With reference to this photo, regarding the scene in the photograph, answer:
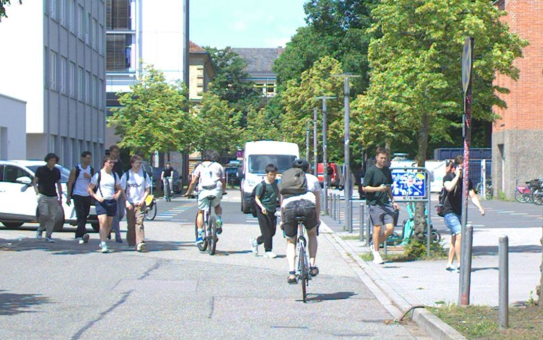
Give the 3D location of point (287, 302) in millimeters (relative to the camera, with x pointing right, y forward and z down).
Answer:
(188, 21680, 1558)

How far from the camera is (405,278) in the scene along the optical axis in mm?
26538

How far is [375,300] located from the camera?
22.4 metres

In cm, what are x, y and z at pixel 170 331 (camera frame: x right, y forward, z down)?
(-97, 1753, 154)

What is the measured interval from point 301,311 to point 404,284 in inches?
194

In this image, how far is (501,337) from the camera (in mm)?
15574

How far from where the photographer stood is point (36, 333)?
17.2 meters

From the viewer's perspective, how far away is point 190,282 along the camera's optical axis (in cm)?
2485

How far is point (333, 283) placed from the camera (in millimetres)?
25287

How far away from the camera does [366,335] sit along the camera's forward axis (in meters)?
17.6

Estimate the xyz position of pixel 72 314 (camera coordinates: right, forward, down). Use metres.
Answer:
(-2.11, 19.39, 1.52)

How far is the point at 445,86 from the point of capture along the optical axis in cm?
3174

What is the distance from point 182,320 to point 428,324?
8.41ft

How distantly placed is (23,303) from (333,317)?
3580mm

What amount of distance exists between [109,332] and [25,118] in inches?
2481

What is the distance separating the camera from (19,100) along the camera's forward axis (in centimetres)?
7751
